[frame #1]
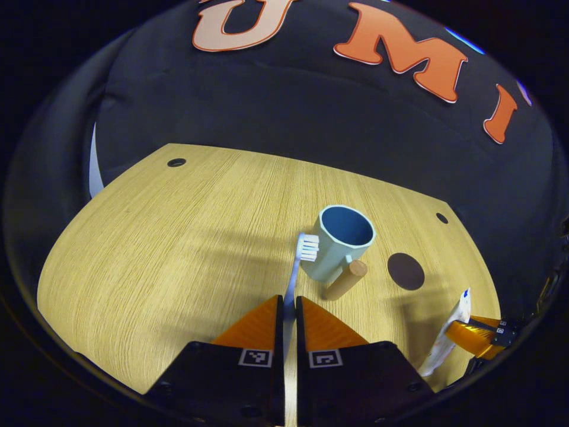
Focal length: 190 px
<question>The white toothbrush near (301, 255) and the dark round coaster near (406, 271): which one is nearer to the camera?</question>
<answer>The white toothbrush</answer>
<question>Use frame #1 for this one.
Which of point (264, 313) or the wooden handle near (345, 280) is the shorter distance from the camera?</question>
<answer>Point (264, 313)</answer>
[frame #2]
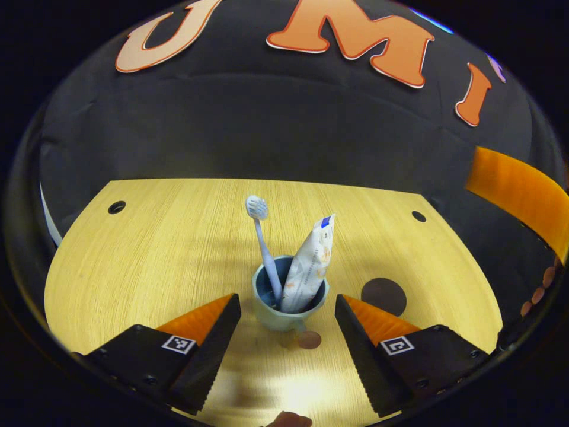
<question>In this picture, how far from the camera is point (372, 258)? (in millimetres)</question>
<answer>341 millimetres</answer>
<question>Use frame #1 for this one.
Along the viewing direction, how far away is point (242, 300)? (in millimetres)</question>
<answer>224 millimetres</answer>
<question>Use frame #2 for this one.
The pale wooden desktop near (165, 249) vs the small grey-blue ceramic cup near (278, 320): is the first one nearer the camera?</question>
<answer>No</answer>
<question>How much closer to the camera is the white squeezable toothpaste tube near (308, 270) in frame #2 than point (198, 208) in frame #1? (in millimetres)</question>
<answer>175 millimetres</answer>
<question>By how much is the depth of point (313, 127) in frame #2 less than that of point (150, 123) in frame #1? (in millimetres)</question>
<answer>75 millimetres</answer>
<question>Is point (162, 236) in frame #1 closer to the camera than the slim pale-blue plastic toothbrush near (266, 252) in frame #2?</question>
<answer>No</answer>
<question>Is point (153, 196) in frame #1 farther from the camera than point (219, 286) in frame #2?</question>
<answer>Yes</answer>
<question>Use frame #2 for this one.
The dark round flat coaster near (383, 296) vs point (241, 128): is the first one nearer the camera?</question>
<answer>Yes</answer>
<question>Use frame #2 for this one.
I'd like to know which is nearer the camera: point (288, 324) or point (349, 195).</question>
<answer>Point (288, 324)</answer>
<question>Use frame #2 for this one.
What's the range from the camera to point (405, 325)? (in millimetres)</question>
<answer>80 millimetres</answer>
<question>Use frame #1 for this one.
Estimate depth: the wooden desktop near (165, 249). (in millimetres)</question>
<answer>258 millimetres</answer>
